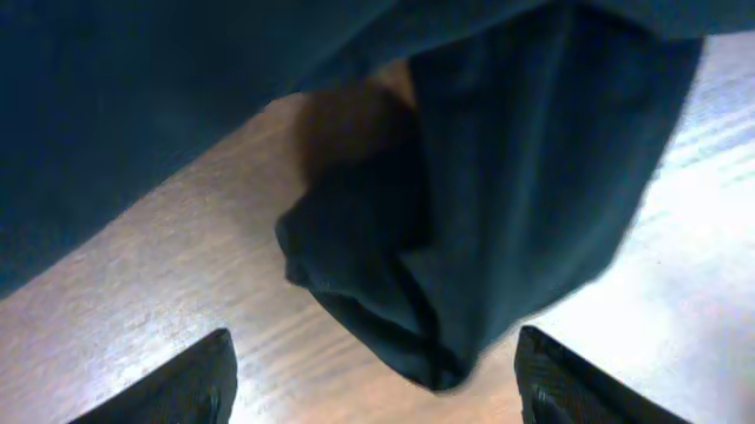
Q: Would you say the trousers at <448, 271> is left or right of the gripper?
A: right
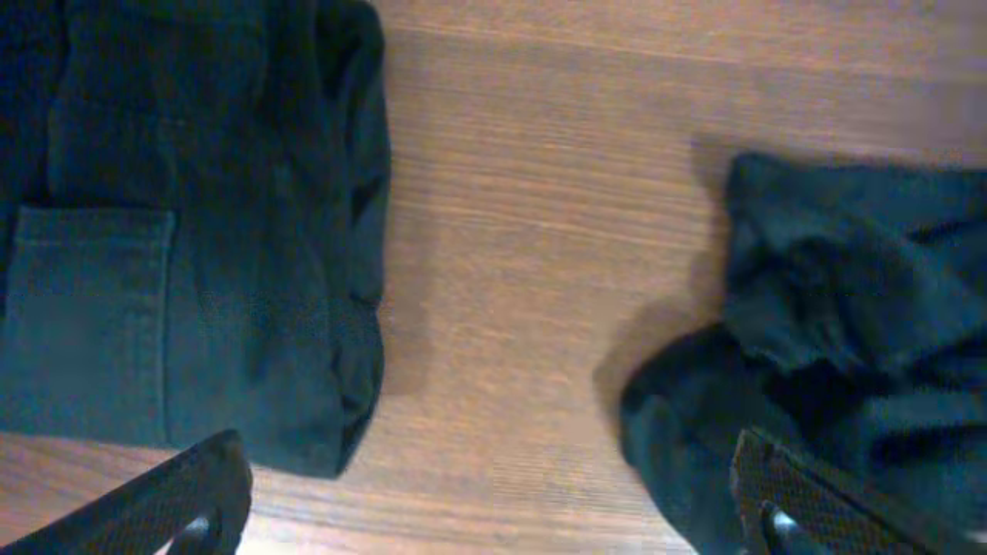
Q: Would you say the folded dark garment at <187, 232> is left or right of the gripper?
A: left
